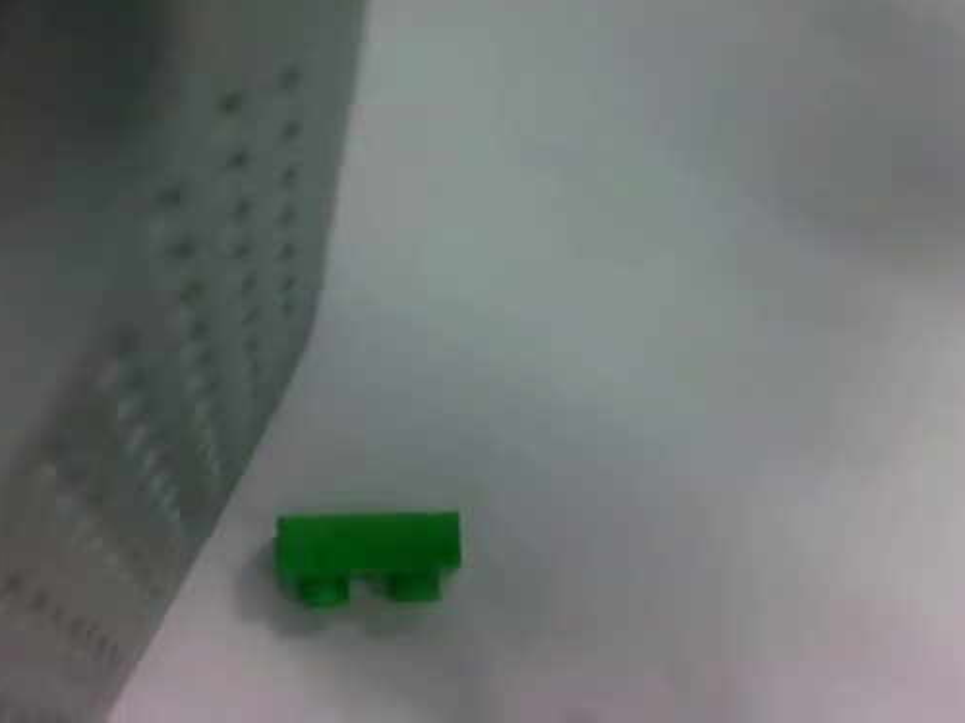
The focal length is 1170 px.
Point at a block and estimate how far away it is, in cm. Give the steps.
Location: (372, 555)
Opposite edges: (275, 560), (461, 557)
Size in the image = sqrt((461 - 275)**2 + (560 - 557)**2) = 186 px
True size ~ 3.1 cm
Depth = focal length * true size / size in the image = 1170 * 3.1 / 186 = 19.5 cm
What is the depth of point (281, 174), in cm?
12.6
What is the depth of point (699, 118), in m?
0.258
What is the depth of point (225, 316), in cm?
13.1
